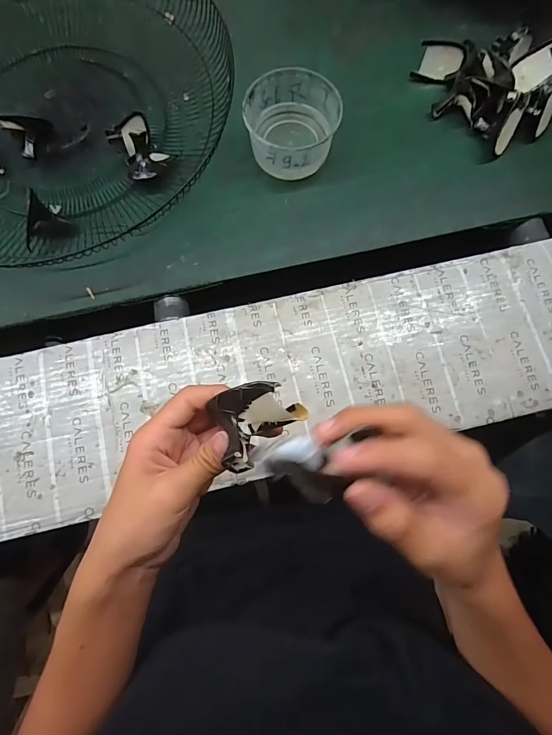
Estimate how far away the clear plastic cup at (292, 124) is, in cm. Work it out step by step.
Opposite edges: (292, 67), (292, 181)
Physical size ≈ 14.5 cm
Apparent size = 181 - 67 = 114 px
Focal length ≈ 380 px
Distance from the camera = focal length × physical size / apparent size = 380 × 14.5 / 114 = 48.3 cm
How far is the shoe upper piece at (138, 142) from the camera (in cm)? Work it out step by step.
Opposite edges: (120, 121), (158, 176)
Physical size ≈ 8.4 cm
Apparent size = √((158 - 120)² + (176 - 121)²) = 67 px
Distance from the camera = focal length × physical size / apparent size = 380 × 8.4 / 67 = 47.6 cm
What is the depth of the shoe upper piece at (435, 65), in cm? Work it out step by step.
Opposite edges: (409, 78), (465, 45)
Physical size ≈ 8.8 cm
Apparent size = √((465 - 409)² + (78 - 45)²) = 65 px
Distance from the camera = focal length × physical size / apparent size = 380 × 8.8 / 65 = 51.4 cm
